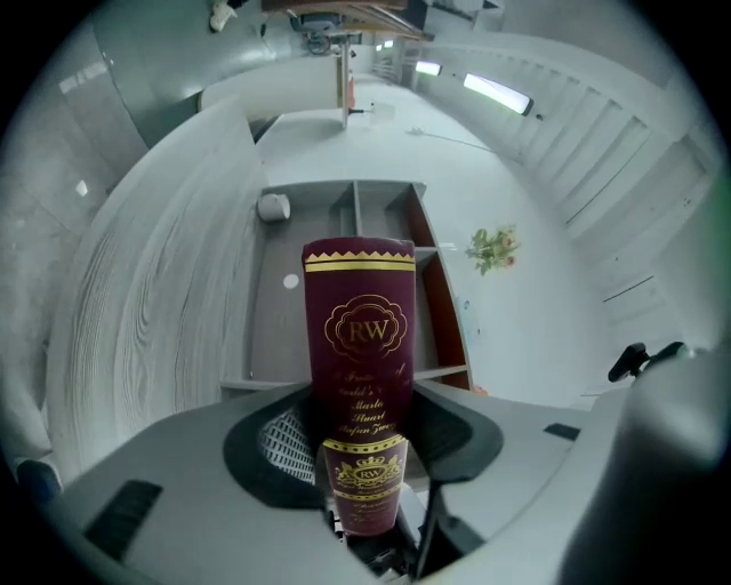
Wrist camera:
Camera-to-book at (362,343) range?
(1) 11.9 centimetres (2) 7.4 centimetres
(2) 7.4 centimetres
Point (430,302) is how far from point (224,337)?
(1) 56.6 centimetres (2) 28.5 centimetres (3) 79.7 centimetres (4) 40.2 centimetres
(1) 56.6 centimetres
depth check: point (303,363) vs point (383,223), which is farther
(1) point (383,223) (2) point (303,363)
(1) point (383,223)
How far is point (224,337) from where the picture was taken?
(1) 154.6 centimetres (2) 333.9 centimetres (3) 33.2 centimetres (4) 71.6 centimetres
(3) 33.2 centimetres
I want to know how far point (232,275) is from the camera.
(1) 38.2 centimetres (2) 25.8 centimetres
(1) 38.2 centimetres
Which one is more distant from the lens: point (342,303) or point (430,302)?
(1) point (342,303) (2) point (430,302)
(2) point (430,302)
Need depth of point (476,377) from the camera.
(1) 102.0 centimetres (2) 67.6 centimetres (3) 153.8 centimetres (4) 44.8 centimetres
(4) 44.8 centimetres
